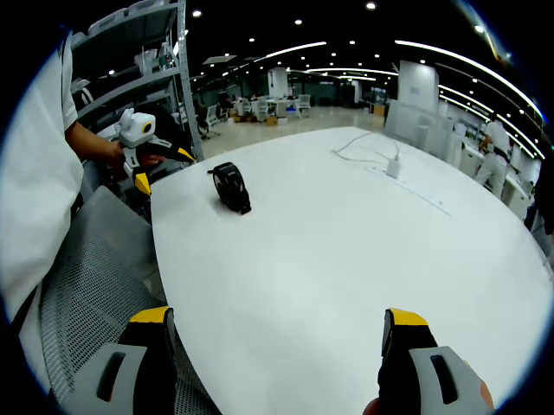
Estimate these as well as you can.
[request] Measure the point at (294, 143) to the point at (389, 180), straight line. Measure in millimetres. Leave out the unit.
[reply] 364
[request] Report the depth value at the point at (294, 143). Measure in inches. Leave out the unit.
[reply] 25.1
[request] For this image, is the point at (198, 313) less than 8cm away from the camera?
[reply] No.
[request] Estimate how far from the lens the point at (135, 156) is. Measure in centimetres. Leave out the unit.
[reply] 26.1
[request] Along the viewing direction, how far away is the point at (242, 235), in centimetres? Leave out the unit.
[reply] 29.9
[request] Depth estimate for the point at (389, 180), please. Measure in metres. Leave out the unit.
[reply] 0.430
